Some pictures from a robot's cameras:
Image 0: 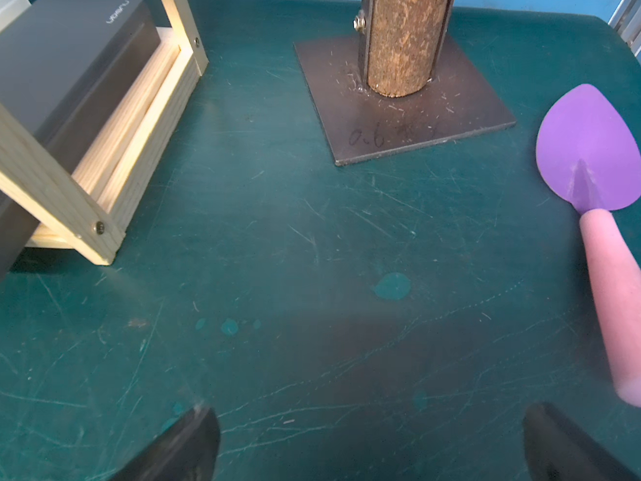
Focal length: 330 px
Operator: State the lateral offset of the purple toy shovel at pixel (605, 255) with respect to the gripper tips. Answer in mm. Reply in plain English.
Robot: For the purple toy shovel at pixel (605, 255): 131 millimetres right.
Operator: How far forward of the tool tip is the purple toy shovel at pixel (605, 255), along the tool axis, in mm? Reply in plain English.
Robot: Approximately 96 millimetres.
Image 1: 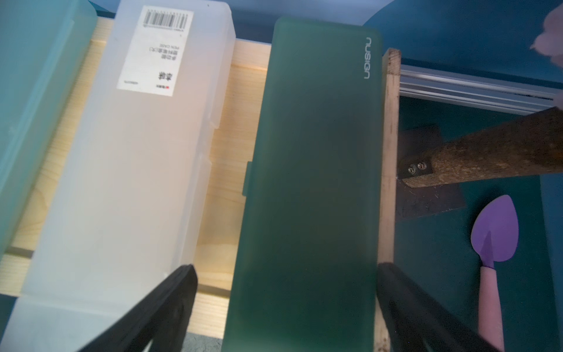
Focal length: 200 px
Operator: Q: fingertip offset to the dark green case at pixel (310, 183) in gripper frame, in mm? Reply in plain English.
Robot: 16 millimetres right, 31 millimetres up and 32 millimetres forward in the hand's frame.
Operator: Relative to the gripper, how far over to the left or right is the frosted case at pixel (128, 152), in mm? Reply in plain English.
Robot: Something like 90 millimetres left.
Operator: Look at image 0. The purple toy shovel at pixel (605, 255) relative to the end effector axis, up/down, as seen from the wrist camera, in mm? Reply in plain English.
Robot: I'd say 2 millimetres up.
